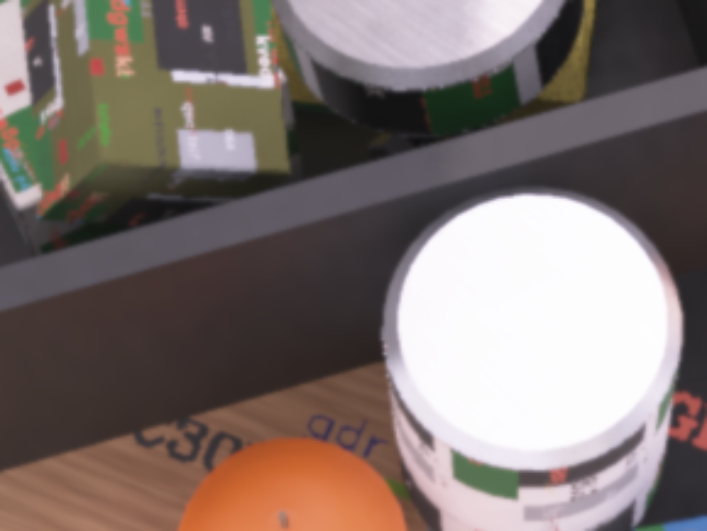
How far off is the spot at pixel (20, 45) from whoever took this picture? Round it. Write numbers in words. seventy-eight centimetres
Estimate the camera's range to the spot at pixel (358, 79). Round it. Write numbers in words. seventy-eight centimetres
Say the depth of the spot at pixel (693, 527). Round it. Write numbers in words. seventy-eight centimetres
I need the actual distance from the spot at pixel (20, 45) to the spot at pixel (358, 79), not the on-screen one. Round it. Write numbers in words. nine centimetres
Report the depth value at the spot at pixel (101, 510). Round it. Write numbers in words. eighty-three centimetres
dist the spot at pixel (693, 527) to the spot at pixel (441, 101)? Round it. Write numbers in words. thirteen centimetres
Estimate the distance from the camera to the spot at pixel (441, 101). Round it. Write numbers in words. seventy-eight centimetres
